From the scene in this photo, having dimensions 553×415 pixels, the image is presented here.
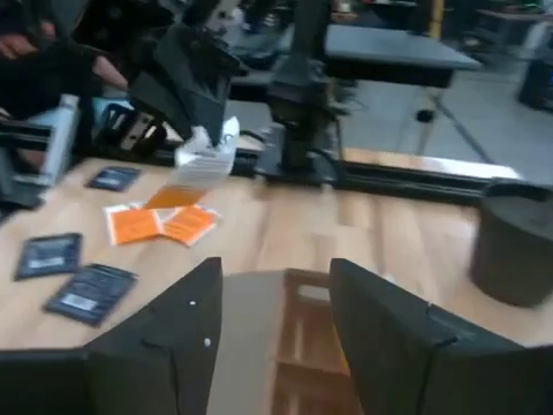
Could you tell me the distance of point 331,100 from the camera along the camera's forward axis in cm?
56.0

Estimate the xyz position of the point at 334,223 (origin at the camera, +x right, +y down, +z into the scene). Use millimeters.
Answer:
(79, 22, 528)

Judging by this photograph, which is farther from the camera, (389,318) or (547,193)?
(547,193)

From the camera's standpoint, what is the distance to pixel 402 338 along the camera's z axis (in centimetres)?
7.1

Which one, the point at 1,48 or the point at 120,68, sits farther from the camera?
the point at 1,48

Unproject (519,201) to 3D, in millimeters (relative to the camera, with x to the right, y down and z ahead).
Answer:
(274, -7, 446)

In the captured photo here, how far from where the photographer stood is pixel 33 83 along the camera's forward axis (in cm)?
66.9

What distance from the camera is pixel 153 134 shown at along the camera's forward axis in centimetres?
30.9

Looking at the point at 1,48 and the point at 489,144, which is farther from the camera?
the point at 489,144

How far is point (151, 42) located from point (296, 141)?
1.160 ft

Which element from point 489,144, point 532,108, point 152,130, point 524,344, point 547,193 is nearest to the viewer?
point 152,130

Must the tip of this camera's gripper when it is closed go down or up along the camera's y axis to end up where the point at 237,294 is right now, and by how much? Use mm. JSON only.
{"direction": "down", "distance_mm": 72}

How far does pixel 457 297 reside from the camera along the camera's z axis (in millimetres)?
423

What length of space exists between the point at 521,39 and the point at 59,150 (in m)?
5.53

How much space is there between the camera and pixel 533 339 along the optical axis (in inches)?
15.09

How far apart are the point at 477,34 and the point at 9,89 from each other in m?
5.48

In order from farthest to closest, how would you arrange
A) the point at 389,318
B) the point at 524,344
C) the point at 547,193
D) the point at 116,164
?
the point at 116,164
the point at 547,193
the point at 524,344
the point at 389,318

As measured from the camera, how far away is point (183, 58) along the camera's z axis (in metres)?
0.24

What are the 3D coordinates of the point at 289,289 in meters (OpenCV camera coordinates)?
(0.011, 0.073, 0.332)

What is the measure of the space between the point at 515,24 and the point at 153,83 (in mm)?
5619

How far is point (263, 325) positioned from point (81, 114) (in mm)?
472

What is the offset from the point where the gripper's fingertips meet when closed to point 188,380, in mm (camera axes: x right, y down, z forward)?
(-17, 11, -45)

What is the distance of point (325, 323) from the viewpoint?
346mm

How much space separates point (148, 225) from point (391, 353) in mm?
440

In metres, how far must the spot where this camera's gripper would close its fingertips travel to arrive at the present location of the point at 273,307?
0.28

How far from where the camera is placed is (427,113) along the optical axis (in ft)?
3.94

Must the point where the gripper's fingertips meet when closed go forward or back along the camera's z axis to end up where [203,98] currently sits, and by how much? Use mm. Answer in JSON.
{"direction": "forward", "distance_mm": 128}
